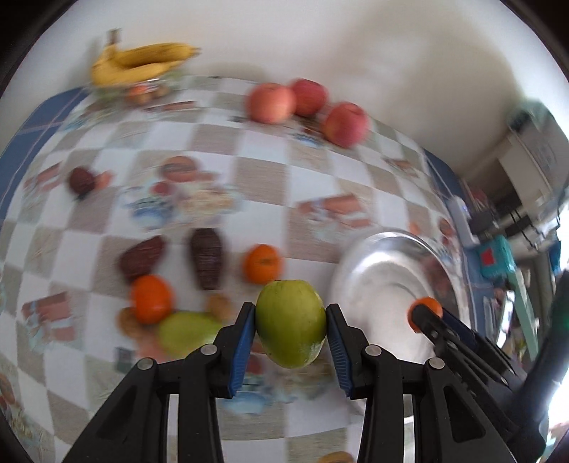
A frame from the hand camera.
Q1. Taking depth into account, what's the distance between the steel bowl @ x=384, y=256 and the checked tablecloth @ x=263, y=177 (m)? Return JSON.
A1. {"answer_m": 0.179}

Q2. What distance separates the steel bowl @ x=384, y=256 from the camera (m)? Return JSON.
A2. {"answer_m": 0.260}

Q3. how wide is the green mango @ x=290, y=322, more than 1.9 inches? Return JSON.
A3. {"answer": false}

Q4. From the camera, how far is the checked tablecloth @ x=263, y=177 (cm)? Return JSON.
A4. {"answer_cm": 24.8}

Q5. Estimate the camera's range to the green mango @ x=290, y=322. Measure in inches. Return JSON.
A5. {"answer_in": 4.0}

